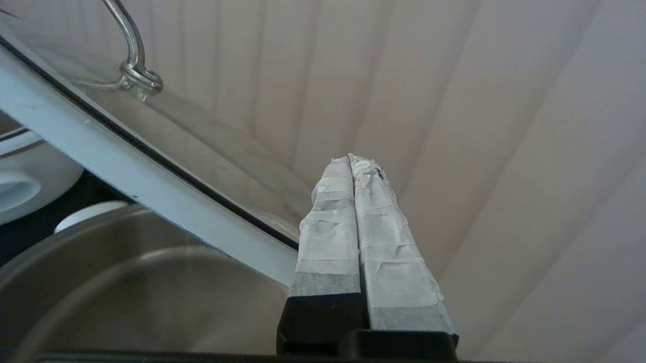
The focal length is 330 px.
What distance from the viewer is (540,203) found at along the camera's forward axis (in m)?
0.262

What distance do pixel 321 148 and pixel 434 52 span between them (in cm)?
16.1

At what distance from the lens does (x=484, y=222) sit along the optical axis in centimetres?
29.7

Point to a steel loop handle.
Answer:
(131, 55)

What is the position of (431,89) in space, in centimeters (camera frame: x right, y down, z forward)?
(9.3, -7.9, 28.1)

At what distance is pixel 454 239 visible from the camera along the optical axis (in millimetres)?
323

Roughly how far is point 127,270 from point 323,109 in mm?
298

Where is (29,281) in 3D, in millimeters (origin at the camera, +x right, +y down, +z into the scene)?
(-273, 93, 303)

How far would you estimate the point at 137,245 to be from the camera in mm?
388

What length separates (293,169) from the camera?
1.395 feet

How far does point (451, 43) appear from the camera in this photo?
0.258 meters

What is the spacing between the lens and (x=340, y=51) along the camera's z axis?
318 mm

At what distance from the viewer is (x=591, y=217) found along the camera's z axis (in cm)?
24.5

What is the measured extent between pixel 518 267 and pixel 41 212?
0.621 m

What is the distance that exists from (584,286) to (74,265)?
18.97 inches

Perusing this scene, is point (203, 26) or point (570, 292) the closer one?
point (570, 292)

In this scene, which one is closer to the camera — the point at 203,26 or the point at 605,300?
the point at 605,300
